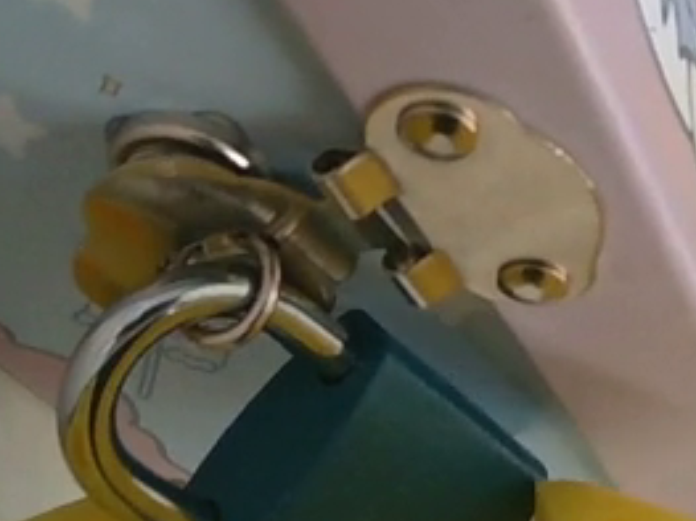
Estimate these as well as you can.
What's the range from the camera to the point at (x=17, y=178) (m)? 0.080 metres
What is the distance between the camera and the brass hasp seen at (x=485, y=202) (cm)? 6.5 centimetres
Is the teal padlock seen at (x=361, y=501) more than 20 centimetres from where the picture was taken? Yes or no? No
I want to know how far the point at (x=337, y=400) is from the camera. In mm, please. 78 millimetres
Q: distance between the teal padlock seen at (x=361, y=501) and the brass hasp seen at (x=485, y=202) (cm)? 2.7 centimetres
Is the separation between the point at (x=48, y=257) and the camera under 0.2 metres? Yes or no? Yes
